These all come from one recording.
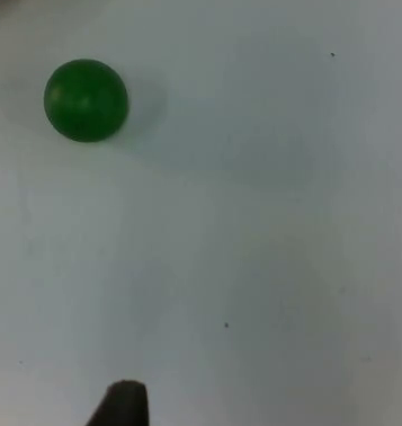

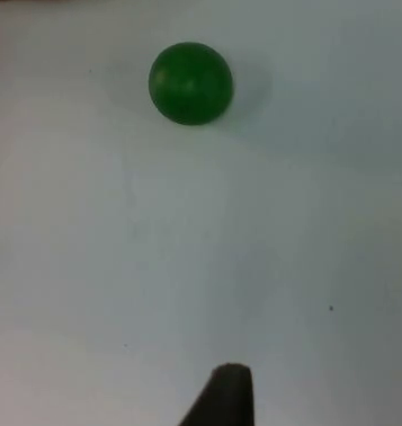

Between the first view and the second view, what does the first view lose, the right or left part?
left
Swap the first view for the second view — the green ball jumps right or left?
right
